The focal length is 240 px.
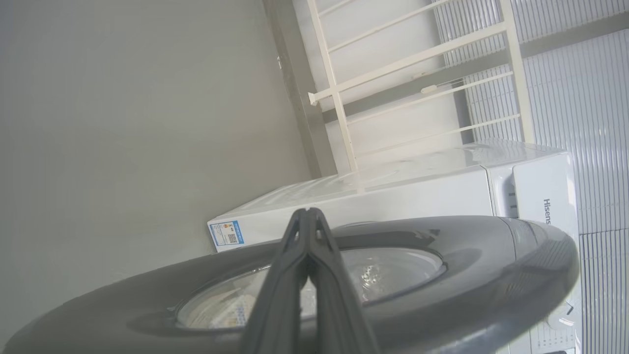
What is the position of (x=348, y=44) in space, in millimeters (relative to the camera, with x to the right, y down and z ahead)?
(157, -589, 1095)

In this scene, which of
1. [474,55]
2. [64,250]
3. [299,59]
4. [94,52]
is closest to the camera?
[64,250]

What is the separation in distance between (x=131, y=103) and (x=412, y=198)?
67.1 centimetres

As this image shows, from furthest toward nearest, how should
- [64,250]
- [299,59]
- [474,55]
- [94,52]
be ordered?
1. [299,59]
2. [474,55]
3. [94,52]
4. [64,250]

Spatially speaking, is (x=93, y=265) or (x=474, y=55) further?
(x=474, y=55)

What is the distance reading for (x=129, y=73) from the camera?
0.574m

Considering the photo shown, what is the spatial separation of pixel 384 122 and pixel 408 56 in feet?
0.980

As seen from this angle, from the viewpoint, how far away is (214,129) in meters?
0.801

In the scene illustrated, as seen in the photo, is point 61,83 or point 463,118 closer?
point 61,83

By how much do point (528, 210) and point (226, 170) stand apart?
778 millimetres

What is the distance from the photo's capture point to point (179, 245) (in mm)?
615

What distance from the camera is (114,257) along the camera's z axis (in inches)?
18.95

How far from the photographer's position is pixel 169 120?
65.2 cm

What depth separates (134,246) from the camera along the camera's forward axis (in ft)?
1.707

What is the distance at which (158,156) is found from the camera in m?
0.607

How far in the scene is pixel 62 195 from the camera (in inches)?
16.64

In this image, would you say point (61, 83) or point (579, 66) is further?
point (579, 66)

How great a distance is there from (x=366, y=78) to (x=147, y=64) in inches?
32.38

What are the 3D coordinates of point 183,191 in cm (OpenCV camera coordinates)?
(-35.9, 5.4, 65.2)

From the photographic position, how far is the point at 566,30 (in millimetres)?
947

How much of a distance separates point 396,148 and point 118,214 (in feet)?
3.473

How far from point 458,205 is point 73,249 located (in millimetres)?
699

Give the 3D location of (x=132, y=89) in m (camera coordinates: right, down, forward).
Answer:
(-0.446, -0.204, 0.572)
